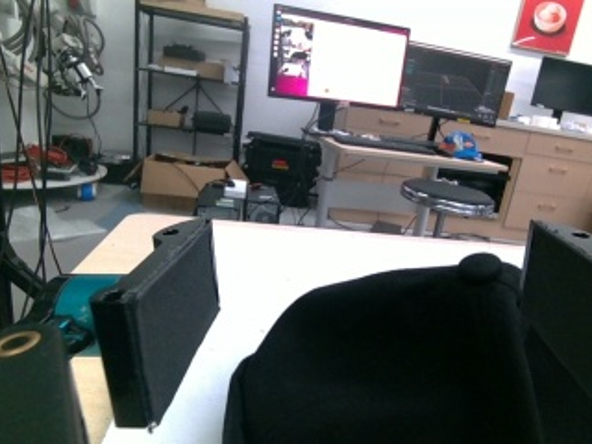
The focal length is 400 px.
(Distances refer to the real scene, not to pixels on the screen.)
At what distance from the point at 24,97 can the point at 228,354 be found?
275.9cm

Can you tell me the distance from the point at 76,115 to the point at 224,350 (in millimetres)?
3275

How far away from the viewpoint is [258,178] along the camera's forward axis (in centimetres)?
301.5

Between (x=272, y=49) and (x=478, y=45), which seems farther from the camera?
(x=478, y=45)

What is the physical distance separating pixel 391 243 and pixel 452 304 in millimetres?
373

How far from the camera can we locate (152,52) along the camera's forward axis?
10.336 ft

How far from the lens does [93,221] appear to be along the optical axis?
7.543ft

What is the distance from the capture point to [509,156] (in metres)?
2.796

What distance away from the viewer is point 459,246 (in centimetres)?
54.2

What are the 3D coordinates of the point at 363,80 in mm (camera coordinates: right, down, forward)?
(311, -649, 1820)

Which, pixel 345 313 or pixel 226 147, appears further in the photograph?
pixel 226 147

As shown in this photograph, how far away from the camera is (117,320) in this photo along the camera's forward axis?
6.8cm

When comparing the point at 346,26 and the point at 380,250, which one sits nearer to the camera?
the point at 380,250

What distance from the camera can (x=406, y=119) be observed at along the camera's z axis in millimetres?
2701

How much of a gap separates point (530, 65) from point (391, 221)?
1.837 m

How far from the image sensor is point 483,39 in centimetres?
314.4

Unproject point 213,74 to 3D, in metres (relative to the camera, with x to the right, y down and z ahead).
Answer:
(-0.607, -1.095, 3.043)

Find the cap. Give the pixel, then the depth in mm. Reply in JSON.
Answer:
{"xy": [391, 361], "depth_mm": 162}
